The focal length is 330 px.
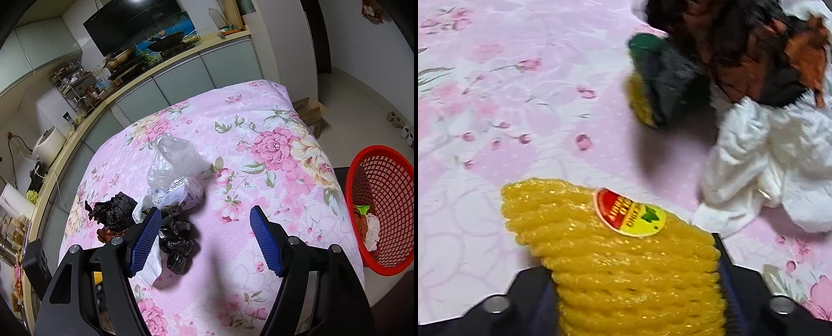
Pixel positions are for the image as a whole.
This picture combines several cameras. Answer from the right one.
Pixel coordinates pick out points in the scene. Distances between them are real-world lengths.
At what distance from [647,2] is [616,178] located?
0.08m

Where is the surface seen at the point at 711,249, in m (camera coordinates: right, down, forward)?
(0.028, 0.027, 0.102)

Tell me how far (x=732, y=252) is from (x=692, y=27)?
0.09 m

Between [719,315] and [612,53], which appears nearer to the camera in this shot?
[719,315]

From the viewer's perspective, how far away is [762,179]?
0.433ft

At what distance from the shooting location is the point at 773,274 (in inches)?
4.99

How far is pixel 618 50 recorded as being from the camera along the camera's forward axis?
203mm

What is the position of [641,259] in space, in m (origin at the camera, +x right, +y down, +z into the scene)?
(0.005, 0.027, 0.094)

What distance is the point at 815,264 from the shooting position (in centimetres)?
13.1

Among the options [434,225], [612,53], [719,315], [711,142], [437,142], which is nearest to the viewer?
[719,315]

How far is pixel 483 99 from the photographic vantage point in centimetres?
16.3

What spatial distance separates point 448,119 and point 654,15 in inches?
4.44

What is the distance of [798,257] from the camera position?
0.13 metres

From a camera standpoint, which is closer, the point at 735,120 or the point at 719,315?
the point at 719,315

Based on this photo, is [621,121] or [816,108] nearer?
[816,108]

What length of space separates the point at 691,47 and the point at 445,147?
0.12 metres

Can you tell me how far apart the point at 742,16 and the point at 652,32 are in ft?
0.40

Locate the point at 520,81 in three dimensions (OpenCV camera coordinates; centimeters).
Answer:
(-5.8, -4.8, 17.4)

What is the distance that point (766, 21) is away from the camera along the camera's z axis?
0.11 metres

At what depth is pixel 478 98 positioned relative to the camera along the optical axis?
0.534 feet

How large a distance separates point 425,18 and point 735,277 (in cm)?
26.3

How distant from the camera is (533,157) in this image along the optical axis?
14.7 cm

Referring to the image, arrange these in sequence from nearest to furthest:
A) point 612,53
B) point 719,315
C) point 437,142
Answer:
point 719,315 < point 437,142 < point 612,53
